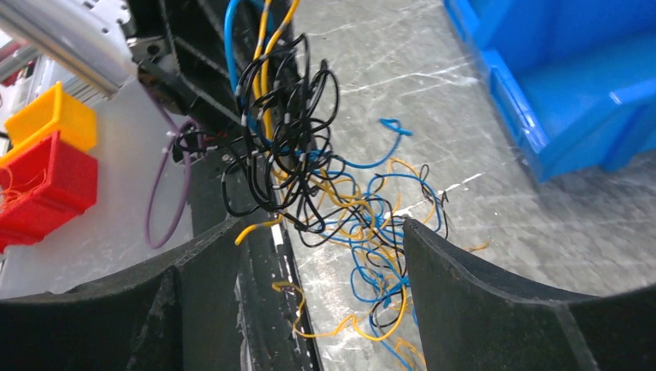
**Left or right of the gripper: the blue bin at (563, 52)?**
The blue bin at (563, 52)? right.

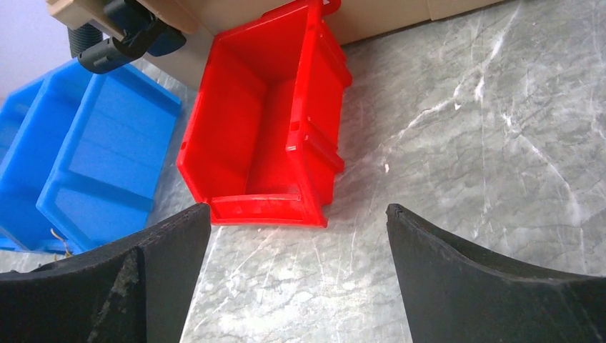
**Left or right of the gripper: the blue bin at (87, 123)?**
The blue bin at (87, 123)? left.

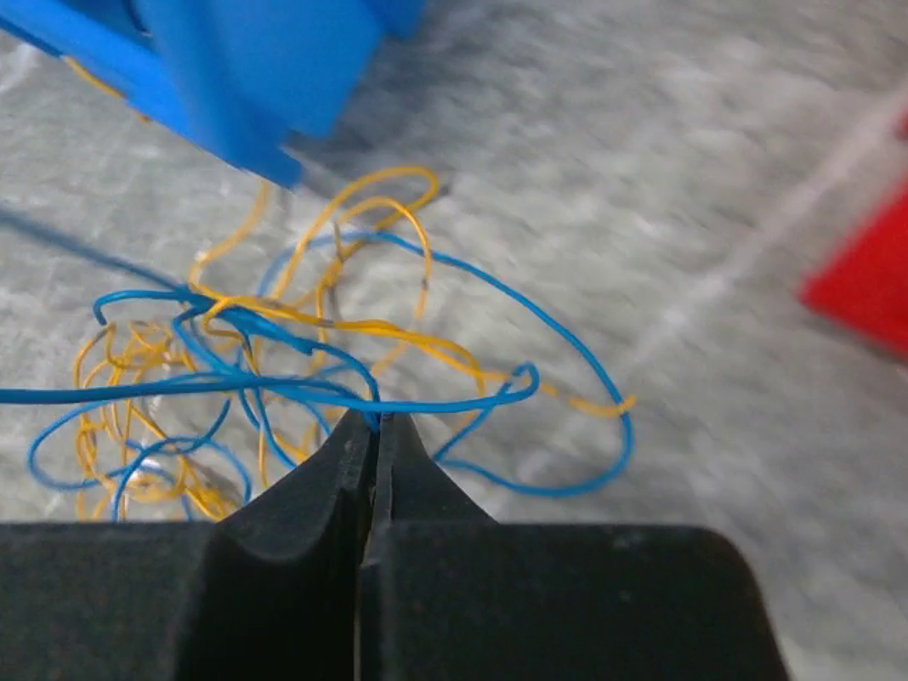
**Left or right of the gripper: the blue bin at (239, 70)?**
The blue bin at (239, 70)? left.

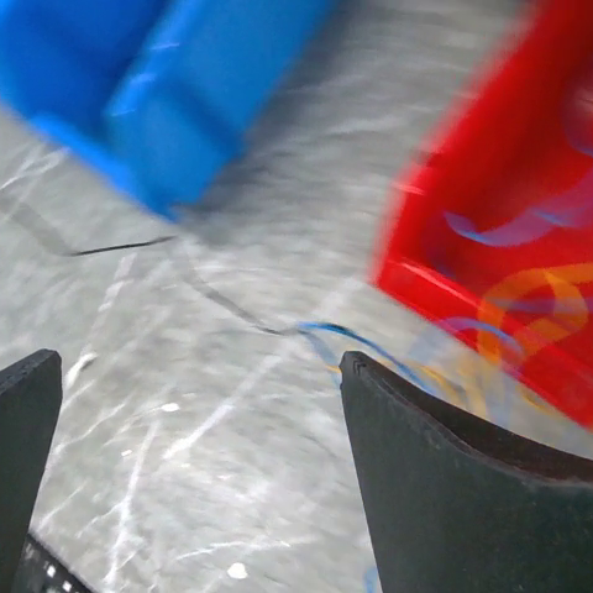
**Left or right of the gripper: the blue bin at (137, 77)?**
The blue bin at (137, 77)? left.

